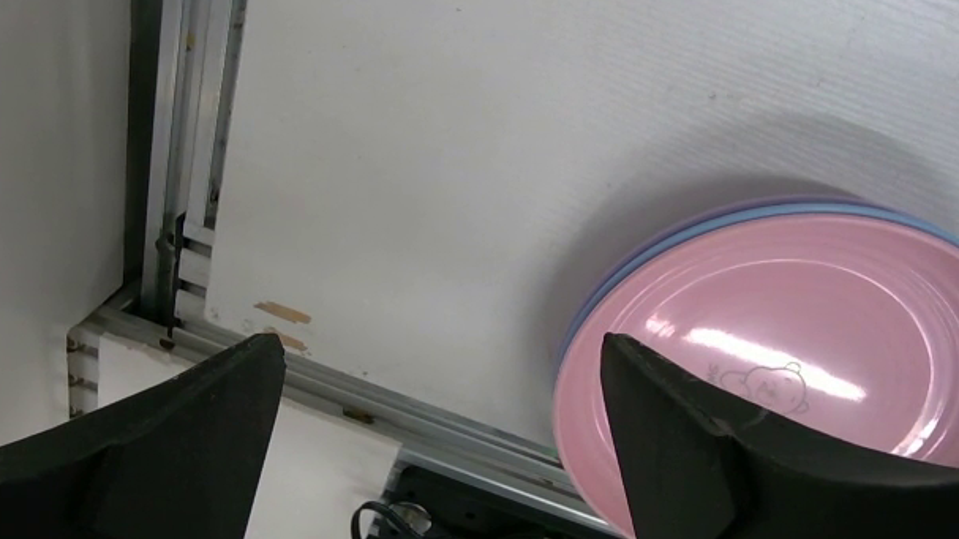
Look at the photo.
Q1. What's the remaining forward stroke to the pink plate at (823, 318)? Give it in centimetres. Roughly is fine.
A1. 8

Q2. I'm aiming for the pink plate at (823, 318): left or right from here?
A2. right

